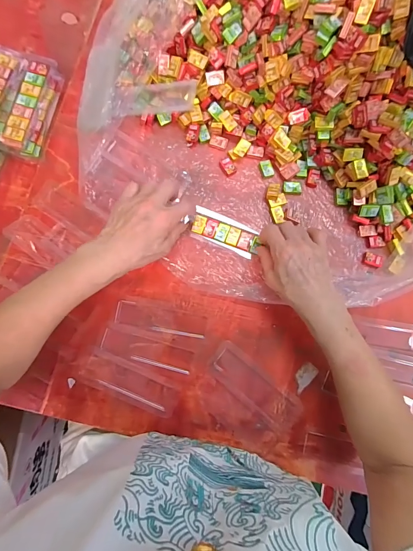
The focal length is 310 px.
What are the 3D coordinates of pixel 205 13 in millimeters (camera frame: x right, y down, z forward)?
(-1, -360, 429)

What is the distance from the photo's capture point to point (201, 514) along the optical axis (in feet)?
0.870

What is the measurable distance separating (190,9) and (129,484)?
0.576 m

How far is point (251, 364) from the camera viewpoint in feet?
1.410

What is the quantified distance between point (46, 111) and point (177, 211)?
26.9 cm

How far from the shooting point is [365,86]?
0.406 m

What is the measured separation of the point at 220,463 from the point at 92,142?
44.4 centimetres

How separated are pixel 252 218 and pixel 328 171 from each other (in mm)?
135

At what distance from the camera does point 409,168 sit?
1.448 feet

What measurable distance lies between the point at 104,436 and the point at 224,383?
17.8cm

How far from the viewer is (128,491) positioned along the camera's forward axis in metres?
0.244

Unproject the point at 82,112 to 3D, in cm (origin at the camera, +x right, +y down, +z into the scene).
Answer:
(-17.5, -23.0, 44.2)

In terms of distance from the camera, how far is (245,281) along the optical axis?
1.468ft

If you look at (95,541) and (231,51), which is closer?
(95,541)

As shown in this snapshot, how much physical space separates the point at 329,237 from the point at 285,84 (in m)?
0.224

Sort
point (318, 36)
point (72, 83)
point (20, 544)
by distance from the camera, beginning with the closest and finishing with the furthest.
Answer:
1. point (20, 544)
2. point (318, 36)
3. point (72, 83)

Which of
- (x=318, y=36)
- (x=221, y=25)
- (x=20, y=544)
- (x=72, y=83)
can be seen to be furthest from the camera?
(x=72, y=83)

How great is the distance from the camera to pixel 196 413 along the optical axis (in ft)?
1.378

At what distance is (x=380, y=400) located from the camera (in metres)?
0.348

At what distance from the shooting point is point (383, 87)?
1.312 feet

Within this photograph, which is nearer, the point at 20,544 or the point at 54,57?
the point at 20,544

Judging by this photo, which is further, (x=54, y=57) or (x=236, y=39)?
(x=54, y=57)

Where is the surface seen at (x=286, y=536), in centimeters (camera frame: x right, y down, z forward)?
(6.1, 19.9, 23.9)
